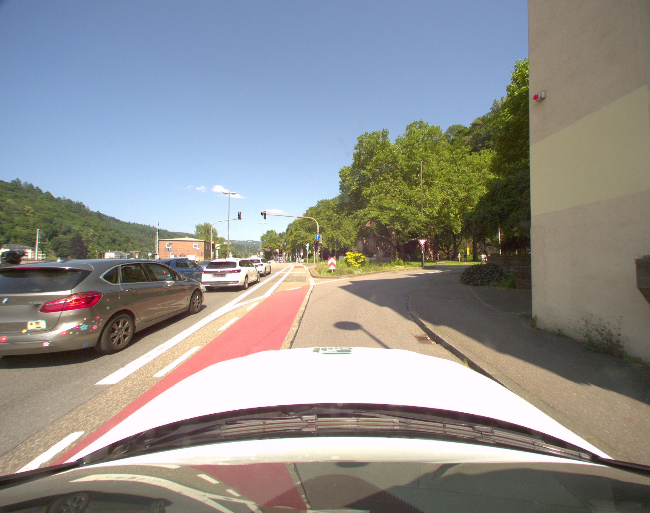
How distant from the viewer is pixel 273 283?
13.6 meters

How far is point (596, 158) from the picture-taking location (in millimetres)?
3519

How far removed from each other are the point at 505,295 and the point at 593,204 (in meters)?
4.89

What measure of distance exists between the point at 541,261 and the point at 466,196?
35.6 metres

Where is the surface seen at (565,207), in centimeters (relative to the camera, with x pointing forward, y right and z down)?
(394, 382, -77)

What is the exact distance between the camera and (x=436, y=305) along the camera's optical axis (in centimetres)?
678

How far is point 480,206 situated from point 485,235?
1.60 metres

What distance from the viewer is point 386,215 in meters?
20.6

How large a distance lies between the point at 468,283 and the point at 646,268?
8.32 metres

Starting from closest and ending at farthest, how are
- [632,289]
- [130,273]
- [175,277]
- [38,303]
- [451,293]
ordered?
[632,289] < [38,303] < [130,273] < [175,277] < [451,293]

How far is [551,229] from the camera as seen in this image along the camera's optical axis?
164 inches

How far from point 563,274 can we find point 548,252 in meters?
0.43

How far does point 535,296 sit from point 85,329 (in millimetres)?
7356

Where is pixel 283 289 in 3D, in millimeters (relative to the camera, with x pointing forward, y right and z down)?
(11105, -2082, 1575)

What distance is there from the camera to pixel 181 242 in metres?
65.8

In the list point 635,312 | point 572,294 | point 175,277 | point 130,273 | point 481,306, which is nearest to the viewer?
point 635,312

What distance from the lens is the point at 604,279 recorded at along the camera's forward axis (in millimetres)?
3433

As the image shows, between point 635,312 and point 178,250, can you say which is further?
point 178,250

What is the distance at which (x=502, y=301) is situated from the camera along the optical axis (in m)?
6.89

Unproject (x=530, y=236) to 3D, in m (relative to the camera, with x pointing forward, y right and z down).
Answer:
(4.53, 3.74, -0.33)

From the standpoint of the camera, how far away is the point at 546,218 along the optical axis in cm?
425

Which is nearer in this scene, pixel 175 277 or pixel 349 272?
pixel 175 277

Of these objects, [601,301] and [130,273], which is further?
[130,273]
